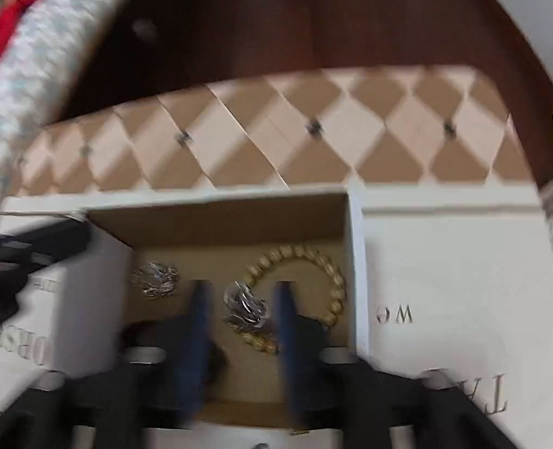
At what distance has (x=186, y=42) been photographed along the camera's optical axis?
1.053 meters

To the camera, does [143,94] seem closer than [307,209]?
No

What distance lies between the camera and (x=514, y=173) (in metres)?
0.233

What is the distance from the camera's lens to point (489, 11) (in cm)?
90.6

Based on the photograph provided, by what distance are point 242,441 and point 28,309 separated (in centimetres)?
23.8

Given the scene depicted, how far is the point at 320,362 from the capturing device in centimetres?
8.1

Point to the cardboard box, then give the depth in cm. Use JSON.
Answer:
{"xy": [222, 228], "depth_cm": 21.8}

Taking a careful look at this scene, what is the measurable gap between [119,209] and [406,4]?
4.114 feet

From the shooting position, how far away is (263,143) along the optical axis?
0.919ft

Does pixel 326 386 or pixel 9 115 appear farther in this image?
pixel 9 115

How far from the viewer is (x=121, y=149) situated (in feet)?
1.006

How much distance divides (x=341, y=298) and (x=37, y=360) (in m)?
0.273

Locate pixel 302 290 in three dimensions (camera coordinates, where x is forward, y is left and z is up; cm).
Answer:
(22.8, -1.8, -4.5)

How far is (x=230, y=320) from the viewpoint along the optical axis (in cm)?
22.6

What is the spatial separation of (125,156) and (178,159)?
0.062 meters

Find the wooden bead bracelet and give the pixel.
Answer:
(309,277)

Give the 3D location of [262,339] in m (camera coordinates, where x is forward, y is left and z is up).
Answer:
(0.217, 0.008, -0.078)

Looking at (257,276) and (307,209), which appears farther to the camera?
(257,276)

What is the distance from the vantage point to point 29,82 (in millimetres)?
417

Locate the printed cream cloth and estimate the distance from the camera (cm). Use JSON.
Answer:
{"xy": [462, 271], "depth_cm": 21.5}
